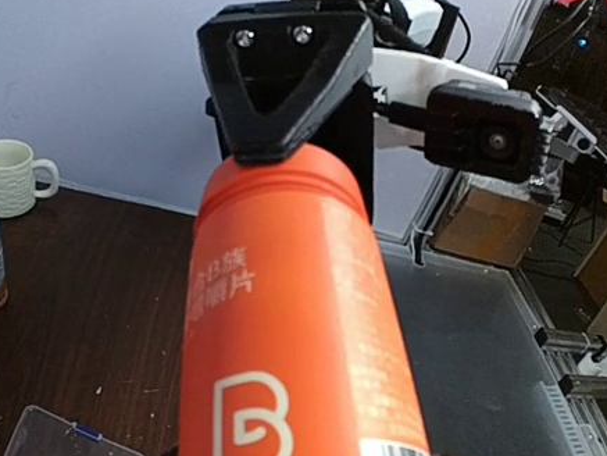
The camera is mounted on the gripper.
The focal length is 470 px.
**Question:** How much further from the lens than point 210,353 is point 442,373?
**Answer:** 544mm

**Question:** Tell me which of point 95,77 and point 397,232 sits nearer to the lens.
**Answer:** point 95,77

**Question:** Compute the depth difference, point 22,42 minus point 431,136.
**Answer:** 440mm

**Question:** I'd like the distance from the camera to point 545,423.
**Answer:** 595mm

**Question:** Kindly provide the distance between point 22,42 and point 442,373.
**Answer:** 833mm

